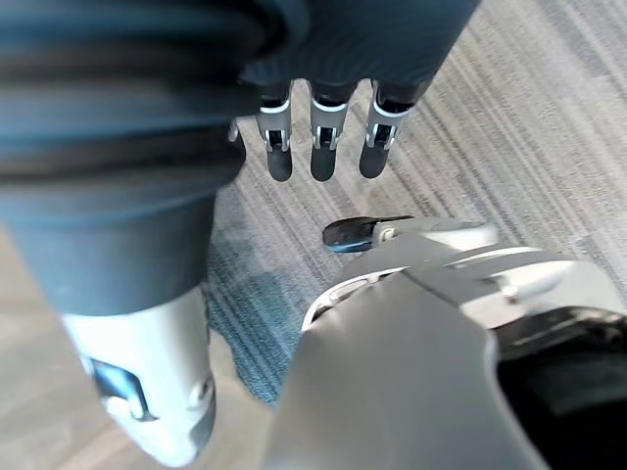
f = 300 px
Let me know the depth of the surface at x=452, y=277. ~122 mm.
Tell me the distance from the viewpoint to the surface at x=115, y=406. ~75 mm.
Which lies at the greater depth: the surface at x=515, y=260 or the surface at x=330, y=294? The surface at x=330, y=294.
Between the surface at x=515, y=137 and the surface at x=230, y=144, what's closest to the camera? The surface at x=230, y=144.
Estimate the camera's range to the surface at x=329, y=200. ~590 mm.
